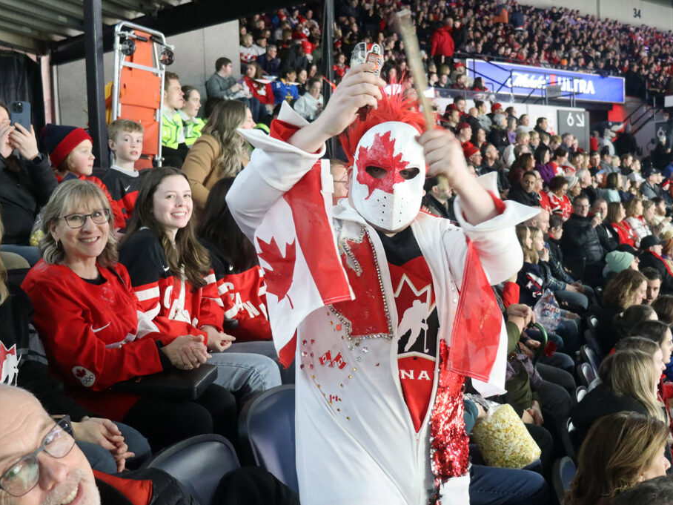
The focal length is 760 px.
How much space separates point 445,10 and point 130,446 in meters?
16.3

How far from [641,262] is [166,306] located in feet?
21.0

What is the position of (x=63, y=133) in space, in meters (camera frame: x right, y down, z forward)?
(-1.47, -0.64, 4.08)

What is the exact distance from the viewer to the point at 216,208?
12.0 ft

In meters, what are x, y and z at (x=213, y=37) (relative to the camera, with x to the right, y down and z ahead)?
(-1.47, -2.57, 9.07)

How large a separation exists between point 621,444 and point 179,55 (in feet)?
24.0

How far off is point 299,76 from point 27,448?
29.4ft

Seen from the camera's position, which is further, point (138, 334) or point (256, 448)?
point (138, 334)

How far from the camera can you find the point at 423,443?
1923mm

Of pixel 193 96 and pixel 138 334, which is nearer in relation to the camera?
pixel 138 334

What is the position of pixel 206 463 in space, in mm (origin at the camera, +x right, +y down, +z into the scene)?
(-362, 587, 2115)

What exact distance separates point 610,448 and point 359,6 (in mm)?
13066

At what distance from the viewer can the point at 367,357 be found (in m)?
1.93

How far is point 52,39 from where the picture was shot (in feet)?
27.6

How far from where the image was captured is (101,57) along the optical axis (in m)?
4.90

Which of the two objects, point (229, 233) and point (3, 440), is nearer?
point (3, 440)

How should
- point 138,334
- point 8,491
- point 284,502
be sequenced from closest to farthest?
point 8,491 → point 284,502 → point 138,334

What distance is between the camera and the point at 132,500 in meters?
1.67

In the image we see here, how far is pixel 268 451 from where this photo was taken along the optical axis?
2433 mm

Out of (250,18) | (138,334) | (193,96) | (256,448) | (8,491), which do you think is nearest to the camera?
(8,491)

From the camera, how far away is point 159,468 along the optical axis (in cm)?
195

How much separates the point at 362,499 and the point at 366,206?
0.72m

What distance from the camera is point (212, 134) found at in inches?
193
